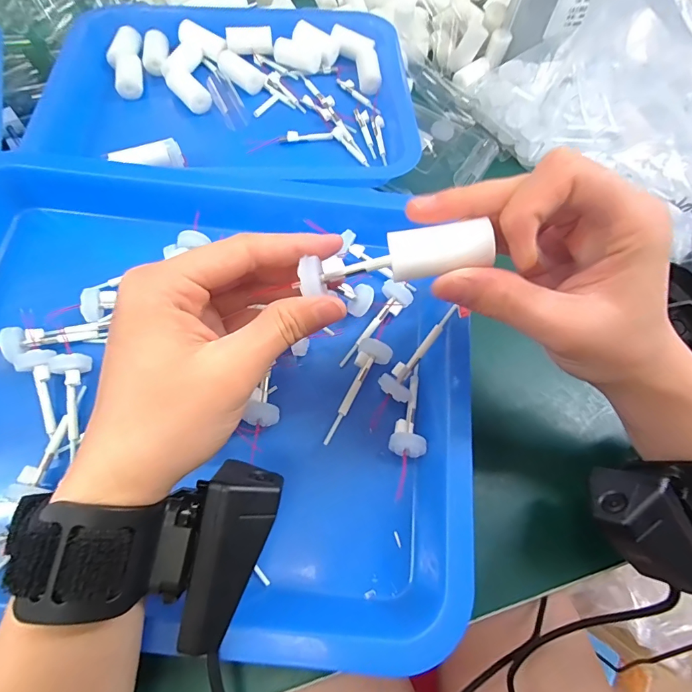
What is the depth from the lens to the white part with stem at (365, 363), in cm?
24.4
